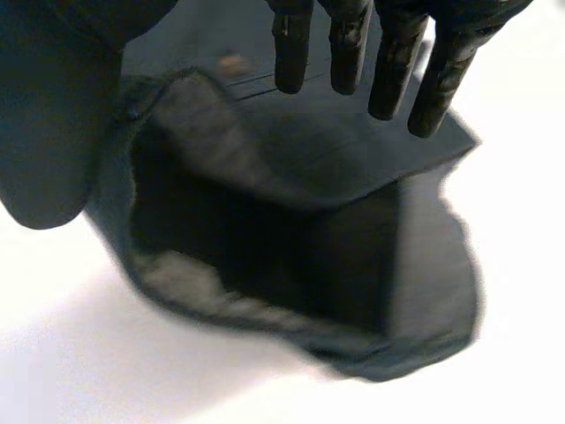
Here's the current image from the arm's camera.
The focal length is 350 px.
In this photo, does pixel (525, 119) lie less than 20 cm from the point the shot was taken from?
no
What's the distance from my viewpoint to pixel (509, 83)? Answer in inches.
17.7 in.
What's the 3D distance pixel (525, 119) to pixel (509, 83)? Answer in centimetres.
Best guess: 5.4 cm.
